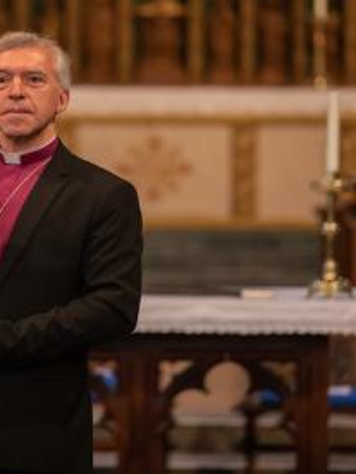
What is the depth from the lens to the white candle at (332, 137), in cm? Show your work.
Opposite edges: (334, 91), (332, 173)
Actual size parallel to the image plane: about 30.6 cm
Size in the image = sqrt((334 - 332)^2 + (173 - 91)^2) = 82 px
Focal length: about 3150 px
Distance = focal length * actual size / size in the image = 3150 * 30.6 / 82 = 1175.5 cm
